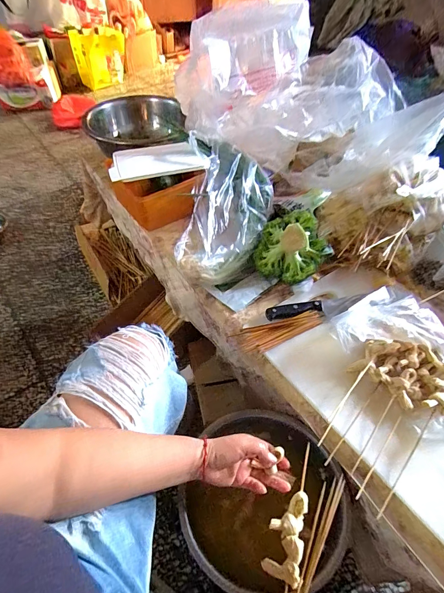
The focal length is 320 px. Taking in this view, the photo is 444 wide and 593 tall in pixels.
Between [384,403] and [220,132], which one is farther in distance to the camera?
[220,132]

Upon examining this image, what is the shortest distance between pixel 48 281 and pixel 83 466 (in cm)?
101.4

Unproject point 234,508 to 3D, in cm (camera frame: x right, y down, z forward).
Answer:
(2.1, 35.7, 51.6)

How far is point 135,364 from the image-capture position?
1.493ft

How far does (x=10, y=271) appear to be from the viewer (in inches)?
47.26

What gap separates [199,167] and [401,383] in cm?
53.1

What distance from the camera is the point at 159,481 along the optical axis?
38.5 centimetres

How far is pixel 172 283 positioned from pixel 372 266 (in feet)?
1.401

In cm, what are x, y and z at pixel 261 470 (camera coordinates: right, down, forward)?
(5.9, 26.0, 46.2)

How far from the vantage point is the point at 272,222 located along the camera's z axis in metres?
0.649

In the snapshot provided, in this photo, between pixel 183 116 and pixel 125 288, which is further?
pixel 125 288

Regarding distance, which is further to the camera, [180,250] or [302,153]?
[302,153]

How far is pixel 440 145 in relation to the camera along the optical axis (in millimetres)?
1262

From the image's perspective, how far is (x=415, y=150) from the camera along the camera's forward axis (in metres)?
0.641

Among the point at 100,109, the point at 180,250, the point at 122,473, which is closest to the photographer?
the point at 122,473

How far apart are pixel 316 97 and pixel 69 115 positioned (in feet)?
6.496

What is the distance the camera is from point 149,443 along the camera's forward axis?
0.393m

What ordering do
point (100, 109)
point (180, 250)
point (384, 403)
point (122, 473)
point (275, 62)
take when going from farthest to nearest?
point (100, 109) > point (275, 62) > point (180, 250) > point (384, 403) > point (122, 473)

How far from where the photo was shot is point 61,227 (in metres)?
1.374

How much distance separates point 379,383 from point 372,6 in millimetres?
2188

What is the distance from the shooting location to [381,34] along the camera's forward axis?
1763 mm

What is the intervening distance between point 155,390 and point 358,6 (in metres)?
2.315

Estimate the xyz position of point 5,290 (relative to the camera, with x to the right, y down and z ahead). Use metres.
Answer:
(-0.788, -0.020, 1.146)
